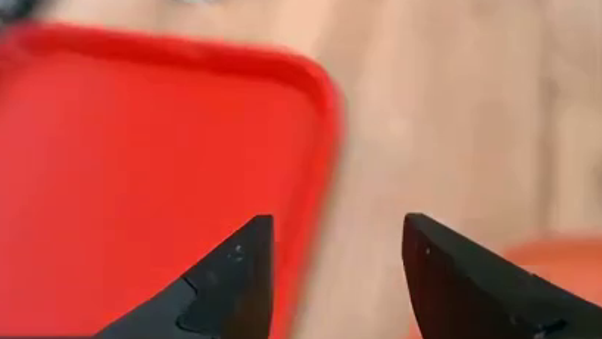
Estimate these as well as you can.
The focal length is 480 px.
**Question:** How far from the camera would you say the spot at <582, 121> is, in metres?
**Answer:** roughly 0.365 metres

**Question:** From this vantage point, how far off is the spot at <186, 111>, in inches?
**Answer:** roughly 16.3 inches

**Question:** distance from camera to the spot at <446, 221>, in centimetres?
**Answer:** roughly 34.2 centimetres

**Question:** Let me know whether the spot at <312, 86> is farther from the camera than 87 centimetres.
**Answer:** nope

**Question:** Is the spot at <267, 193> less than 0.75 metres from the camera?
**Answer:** yep

